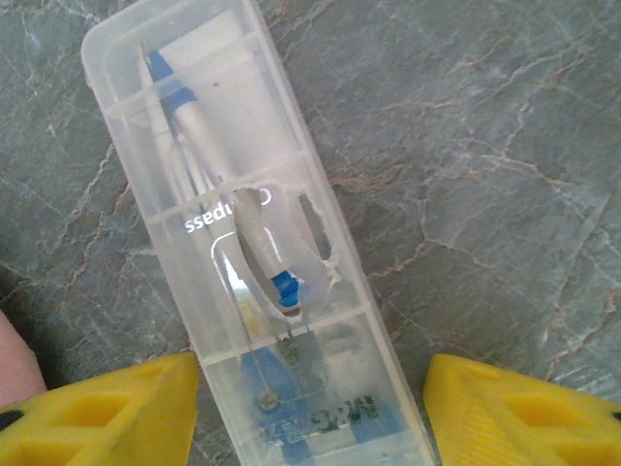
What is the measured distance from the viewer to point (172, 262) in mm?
102

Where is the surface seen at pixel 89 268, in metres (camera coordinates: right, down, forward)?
(-0.065, 0.011, 0.109)

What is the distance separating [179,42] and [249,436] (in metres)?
0.103

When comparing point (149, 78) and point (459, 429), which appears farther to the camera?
point (149, 78)

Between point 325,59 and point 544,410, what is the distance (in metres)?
0.089

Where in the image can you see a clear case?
[233, 223]

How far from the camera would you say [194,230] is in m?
0.097

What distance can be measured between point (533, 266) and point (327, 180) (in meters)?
0.052

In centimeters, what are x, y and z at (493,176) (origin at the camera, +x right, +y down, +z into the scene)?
(4.1, -1.2, 8.8)

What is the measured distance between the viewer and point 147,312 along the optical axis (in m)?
0.106

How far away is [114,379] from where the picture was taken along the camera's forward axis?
0.076m

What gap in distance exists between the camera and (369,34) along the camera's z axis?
9.0cm

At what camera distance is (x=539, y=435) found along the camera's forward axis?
0.189 feet

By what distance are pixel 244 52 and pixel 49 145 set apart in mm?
64

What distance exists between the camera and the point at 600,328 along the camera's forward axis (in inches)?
3.38

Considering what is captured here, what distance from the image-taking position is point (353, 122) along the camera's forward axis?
0.303 ft
